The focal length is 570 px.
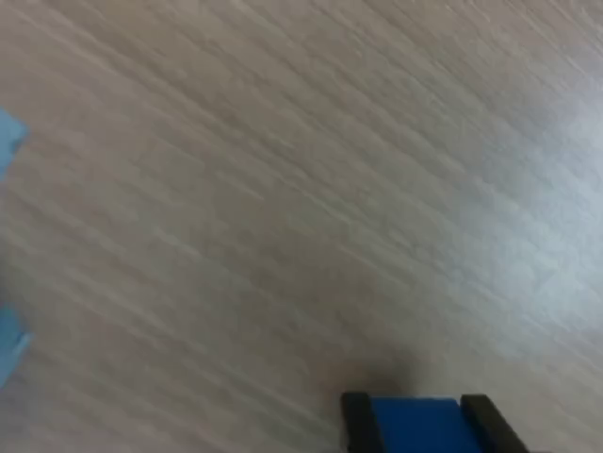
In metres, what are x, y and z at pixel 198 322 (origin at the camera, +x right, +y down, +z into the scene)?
(-0.028, 0.026, 0.160)

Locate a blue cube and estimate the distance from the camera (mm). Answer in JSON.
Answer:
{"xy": [420, 425], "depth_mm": 148}

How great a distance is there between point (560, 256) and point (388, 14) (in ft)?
0.286

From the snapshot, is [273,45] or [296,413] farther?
[296,413]

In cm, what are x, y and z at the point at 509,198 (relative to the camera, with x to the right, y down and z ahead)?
(6.0, -0.9, 16.8)

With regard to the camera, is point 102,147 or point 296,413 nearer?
point 102,147

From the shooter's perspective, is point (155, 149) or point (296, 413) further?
point (296, 413)

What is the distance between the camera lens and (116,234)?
0.152 meters

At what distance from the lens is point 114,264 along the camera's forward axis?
15.3 centimetres

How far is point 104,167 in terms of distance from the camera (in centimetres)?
14.8

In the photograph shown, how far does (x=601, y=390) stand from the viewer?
0.186 metres

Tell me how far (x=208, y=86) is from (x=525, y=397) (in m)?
0.134

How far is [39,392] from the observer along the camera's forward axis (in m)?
0.157

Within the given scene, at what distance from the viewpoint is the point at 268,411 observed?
0.169 m

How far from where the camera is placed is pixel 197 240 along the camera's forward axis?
156 mm

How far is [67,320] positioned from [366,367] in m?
0.085

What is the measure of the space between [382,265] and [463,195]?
30 millimetres

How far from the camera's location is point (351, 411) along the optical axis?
0.477ft
